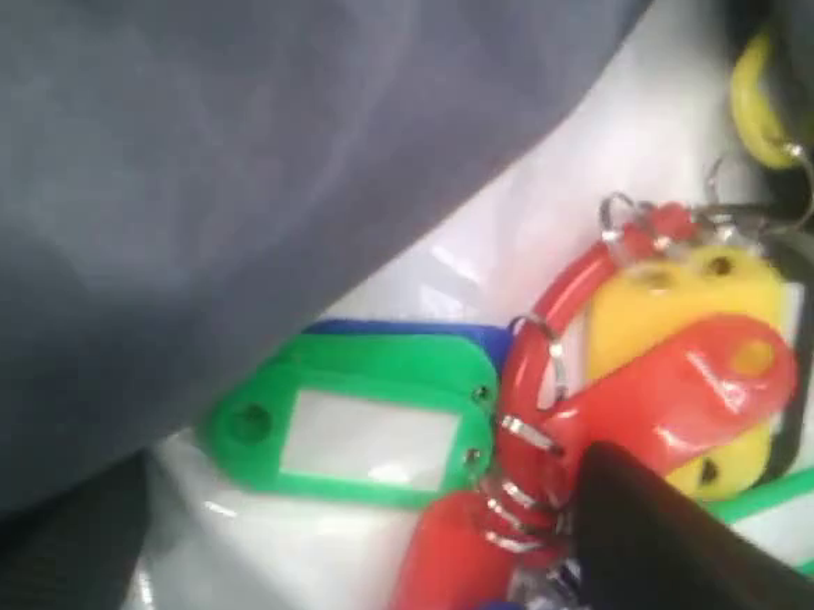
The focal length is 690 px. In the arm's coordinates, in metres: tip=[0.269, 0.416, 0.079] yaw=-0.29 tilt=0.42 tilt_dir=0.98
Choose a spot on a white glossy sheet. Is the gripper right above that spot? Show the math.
White glossy sheet: at (271, 599)
Spot straight below the gripper: (362, 486)
Error right in the picture ≈ -0.015 m
Error up in the picture ≈ -0.012 m
Picture right, in the arm's axes = (cos(yaw), sin(yaw)) = (cos(-0.29), sin(-0.29)) = (0.958, -0.286)
Picture up, in the arm's axes = (-sin(yaw), cos(yaw)) = (0.286, 0.958)
Move = error right · picture right + error up · picture up = -0.015 · (0.958, -0.286) + (-0.012) · (0.286, 0.958) = (-0.018, -0.007) m
Target = tip + move = (0.269, 0.416) + (-0.018, -0.007) = (0.251, 0.409) m
Distance to move = √((-0.018)² + (-0.007)²) = 0.019 m
Lined up (within 0.02 m)? 0.019 < 0.02, so yes
